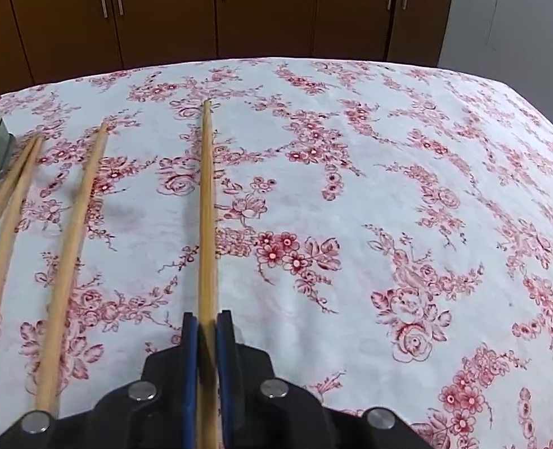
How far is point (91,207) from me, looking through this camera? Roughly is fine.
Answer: approx. 16 centimetres
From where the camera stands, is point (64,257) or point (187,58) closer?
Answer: point (64,257)
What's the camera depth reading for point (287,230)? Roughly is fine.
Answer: approx. 16 centimetres
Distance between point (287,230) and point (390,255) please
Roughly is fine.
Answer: approx. 5 centimetres
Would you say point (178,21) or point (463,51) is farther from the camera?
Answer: point (463,51)
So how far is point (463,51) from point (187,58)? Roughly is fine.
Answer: approx. 129 centimetres
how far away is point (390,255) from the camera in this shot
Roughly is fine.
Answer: approx. 16 centimetres
